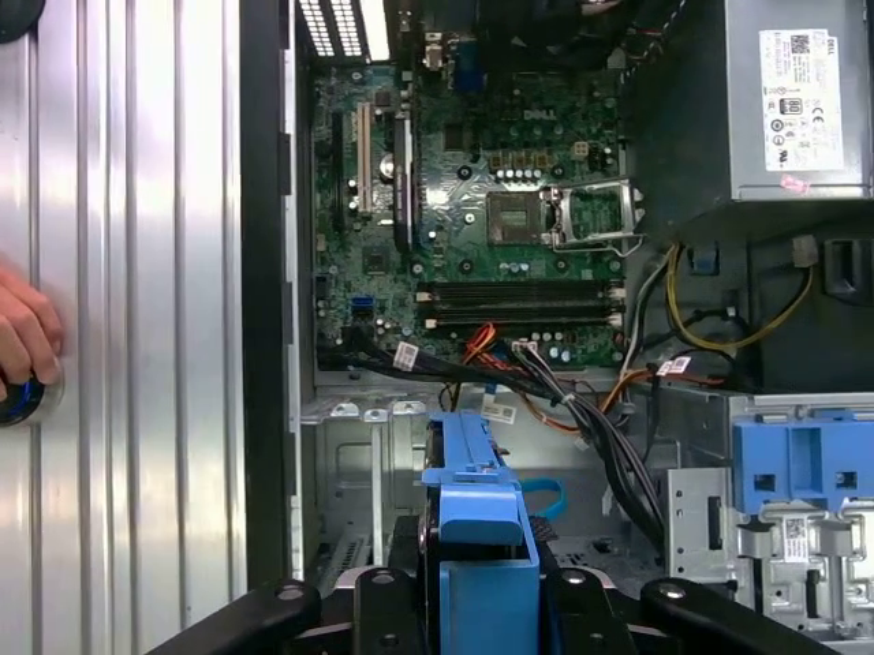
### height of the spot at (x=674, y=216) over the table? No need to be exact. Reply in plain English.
Its height is 3 in.

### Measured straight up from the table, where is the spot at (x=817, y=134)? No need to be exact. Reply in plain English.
It's 6 in up.

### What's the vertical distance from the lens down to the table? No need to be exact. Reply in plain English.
It's 17 in up.

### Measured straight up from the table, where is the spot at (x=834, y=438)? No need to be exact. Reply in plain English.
Its height is 7 in.

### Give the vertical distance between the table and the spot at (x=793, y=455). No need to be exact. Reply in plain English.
It's 6 in up.

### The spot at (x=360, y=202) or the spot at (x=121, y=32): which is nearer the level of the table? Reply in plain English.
The spot at (x=121, y=32) is lower.

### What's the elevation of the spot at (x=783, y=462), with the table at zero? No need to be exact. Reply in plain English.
It's 7 in up.

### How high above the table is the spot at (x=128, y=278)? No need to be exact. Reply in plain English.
It's 0 in up.

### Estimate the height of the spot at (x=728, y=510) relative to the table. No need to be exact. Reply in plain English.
It's 6 in up.

